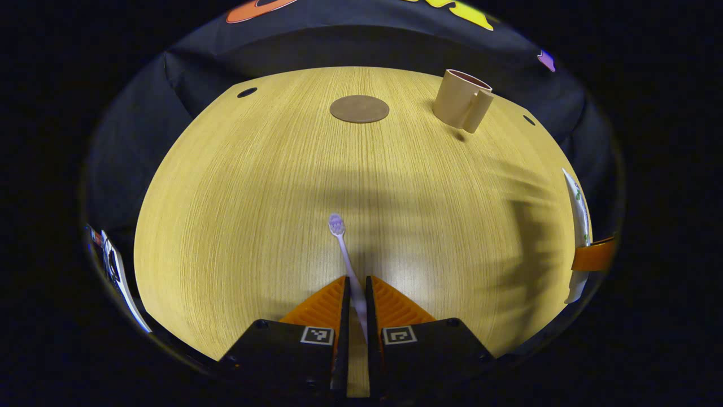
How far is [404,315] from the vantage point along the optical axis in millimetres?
89

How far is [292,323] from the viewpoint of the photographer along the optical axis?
79 mm

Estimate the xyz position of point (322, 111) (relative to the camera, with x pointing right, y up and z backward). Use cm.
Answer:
(-6.4, 17.8, -25.2)

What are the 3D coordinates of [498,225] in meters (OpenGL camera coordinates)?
(0.171, -0.026, -0.178)

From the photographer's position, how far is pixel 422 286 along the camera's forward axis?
15.1cm

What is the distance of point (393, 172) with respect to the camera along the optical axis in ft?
0.662

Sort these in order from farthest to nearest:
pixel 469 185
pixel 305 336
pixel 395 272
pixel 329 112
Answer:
pixel 329 112 → pixel 469 185 → pixel 395 272 → pixel 305 336

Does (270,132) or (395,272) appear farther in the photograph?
(270,132)

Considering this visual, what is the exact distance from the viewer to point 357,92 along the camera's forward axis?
0.283m

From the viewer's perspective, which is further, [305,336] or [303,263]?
[303,263]

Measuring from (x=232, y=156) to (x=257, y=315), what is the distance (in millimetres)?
240

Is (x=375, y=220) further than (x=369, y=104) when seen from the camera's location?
No

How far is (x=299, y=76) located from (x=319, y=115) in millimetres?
253

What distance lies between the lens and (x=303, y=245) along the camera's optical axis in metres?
0.164

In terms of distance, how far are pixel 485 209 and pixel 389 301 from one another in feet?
0.561

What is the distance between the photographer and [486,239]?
17.1 cm

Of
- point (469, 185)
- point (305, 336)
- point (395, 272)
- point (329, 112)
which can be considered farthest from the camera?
point (329, 112)

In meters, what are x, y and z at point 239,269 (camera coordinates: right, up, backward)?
(-0.128, -0.073, -0.147)

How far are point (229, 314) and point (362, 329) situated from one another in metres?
0.148

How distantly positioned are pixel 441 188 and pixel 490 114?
32.8cm

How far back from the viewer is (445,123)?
10.09 inches

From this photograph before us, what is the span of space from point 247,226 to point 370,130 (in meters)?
0.210

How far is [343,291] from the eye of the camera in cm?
12.3
